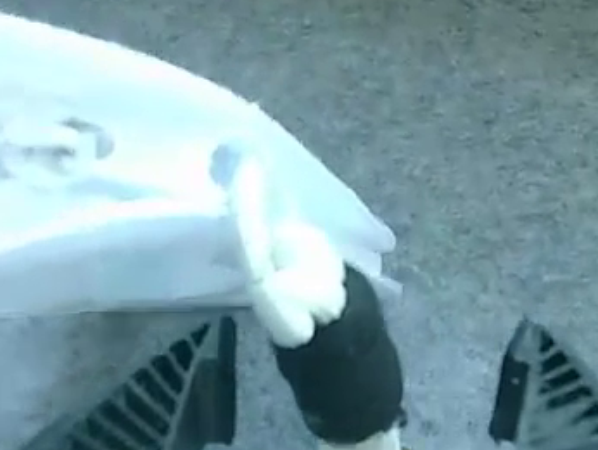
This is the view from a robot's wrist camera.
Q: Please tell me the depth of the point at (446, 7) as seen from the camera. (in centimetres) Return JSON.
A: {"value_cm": 37.8}
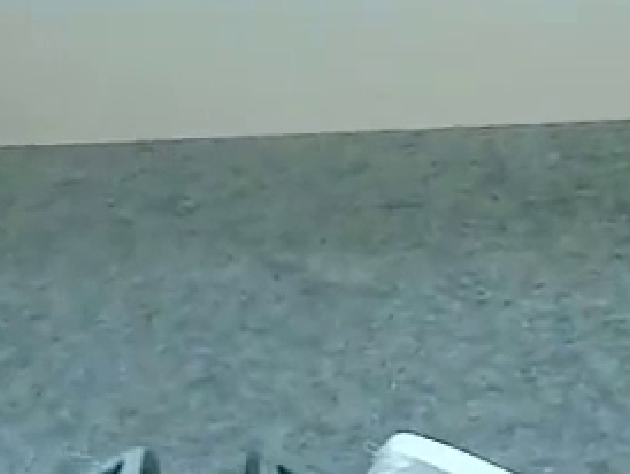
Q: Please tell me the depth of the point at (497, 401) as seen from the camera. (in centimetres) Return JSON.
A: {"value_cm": 33.8}
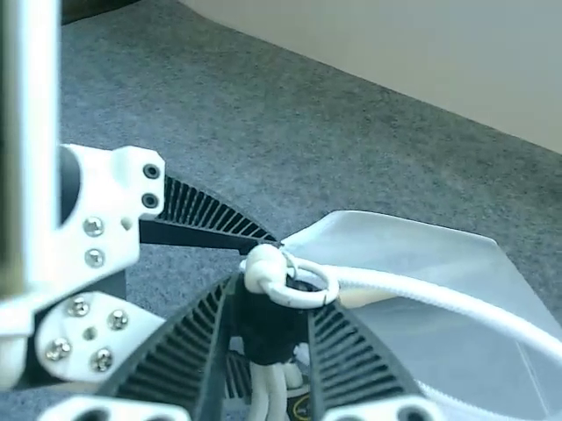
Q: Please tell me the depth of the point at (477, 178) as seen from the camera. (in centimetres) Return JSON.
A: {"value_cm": 38.0}
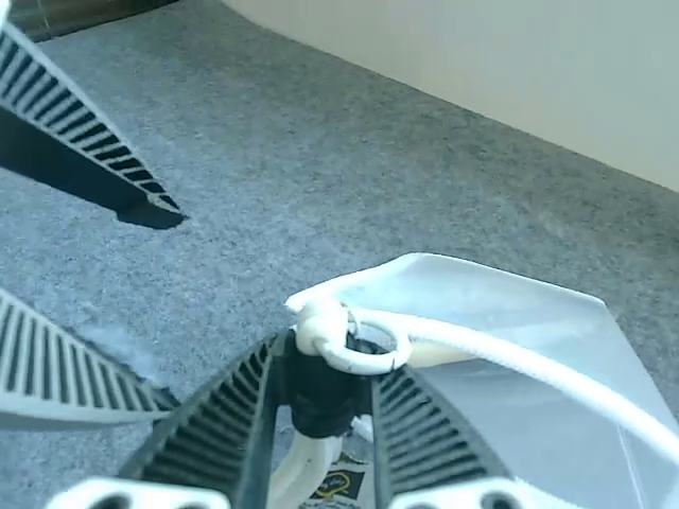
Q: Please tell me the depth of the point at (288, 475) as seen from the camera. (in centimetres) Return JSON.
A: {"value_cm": 12.5}
